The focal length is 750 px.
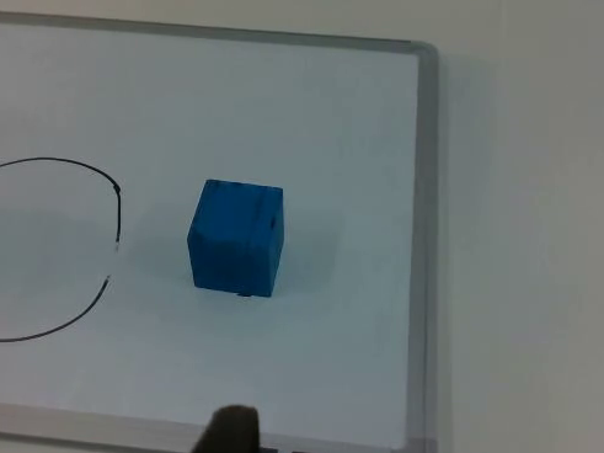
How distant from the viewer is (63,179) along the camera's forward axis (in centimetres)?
53.5

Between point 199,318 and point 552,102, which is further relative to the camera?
point 552,102

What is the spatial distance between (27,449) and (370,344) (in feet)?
0.655

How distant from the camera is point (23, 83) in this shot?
0.609 metres

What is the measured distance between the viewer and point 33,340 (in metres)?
0.443

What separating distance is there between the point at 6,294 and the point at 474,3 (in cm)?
48.0

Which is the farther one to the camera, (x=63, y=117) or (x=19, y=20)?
(x=19, y=20)

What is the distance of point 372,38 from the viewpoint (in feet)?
2.128

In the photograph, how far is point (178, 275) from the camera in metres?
0.476

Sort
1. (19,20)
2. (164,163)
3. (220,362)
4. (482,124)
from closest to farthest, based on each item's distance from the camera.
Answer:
(220,362)
(164,163)
(482,124)
(19,20)

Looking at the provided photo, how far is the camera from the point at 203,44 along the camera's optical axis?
2.110 feet

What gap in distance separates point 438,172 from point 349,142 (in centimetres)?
6.9

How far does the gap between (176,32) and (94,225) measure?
0.227m

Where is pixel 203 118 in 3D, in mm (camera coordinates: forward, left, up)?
(579, 76, 83)

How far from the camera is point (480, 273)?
1.592ft

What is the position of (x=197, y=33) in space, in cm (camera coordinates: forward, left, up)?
(65.5, 9.0, 16.6)

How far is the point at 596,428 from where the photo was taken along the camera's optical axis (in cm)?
41.2

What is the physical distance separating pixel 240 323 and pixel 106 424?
96mm

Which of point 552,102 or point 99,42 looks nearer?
point 552,102

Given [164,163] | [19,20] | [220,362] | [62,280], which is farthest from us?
[19,20]

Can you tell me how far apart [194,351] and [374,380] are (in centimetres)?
10.6

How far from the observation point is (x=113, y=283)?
0.471m

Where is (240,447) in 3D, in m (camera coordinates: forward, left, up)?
(0.099, 0.008, -0.029)
